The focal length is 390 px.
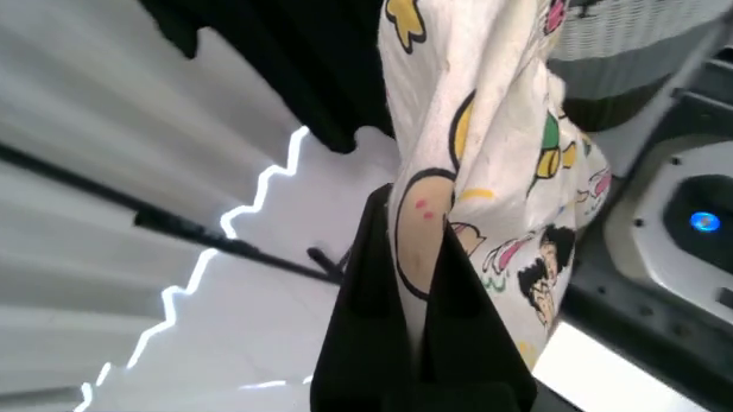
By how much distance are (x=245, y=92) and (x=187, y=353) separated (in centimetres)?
94.4

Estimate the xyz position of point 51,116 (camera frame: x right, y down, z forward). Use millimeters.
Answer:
(-787, -223, 961)

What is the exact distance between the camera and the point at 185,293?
4.747 feet

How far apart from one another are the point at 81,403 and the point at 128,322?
40.5 cm

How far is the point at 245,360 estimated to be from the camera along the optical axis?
4.274ft

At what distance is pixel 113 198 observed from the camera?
117.2cm

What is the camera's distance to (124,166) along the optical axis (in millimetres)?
1160

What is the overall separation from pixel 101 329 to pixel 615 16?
175.1 centimetres

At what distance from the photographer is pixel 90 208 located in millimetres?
1133

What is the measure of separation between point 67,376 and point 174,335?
39.0 centimetres

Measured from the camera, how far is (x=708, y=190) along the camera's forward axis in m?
0.312

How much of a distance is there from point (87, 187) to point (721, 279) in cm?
134.2

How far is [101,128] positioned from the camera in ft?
3.445

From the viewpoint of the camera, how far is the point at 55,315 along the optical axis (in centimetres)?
121.0

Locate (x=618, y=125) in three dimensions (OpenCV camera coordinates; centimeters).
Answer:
(75.5, -24.2, 115.9)

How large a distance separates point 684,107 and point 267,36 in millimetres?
577

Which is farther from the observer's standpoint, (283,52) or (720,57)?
(283,52)

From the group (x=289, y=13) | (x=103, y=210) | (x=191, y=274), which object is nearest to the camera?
(x=289, y=13)

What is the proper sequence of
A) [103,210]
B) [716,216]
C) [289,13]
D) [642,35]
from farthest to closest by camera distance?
[103,210], [642,35], [289,13], [716,216]

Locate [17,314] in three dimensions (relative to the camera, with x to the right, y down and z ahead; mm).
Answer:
(-1028, 318, 1128)

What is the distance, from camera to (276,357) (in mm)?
1271

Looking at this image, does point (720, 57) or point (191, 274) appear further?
point (191, 274)

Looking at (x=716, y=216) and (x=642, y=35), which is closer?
(x=716, y=216)
